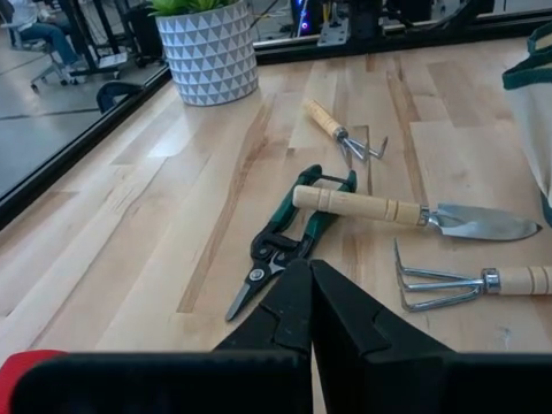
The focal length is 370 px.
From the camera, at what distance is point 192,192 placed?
1.223ft

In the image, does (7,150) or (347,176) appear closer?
(347,176)

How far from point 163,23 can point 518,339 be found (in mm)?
532

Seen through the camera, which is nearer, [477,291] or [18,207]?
[477,291]

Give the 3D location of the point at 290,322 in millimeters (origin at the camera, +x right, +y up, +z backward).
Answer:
(3, -21, -68)

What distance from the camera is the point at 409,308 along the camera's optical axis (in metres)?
0.223

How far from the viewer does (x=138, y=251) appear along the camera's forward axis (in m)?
0.311

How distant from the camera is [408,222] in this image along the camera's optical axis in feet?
0.886

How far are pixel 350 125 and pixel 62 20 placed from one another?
15.529 feet

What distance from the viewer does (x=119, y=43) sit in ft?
15.312

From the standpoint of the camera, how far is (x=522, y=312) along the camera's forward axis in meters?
0.211

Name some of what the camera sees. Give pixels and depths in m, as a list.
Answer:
- pruners (284,235): 0.297 m
- trowel (409,212): 0.269 m

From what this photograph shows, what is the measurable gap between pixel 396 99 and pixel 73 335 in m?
0.431

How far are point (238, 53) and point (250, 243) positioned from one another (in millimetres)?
347

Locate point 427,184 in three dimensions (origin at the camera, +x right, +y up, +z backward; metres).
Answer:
(0.131, 0.019, -0.322)

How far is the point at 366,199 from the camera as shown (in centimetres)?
27.7

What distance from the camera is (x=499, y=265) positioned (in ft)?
0.785

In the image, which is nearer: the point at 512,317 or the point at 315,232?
the point at 512,317
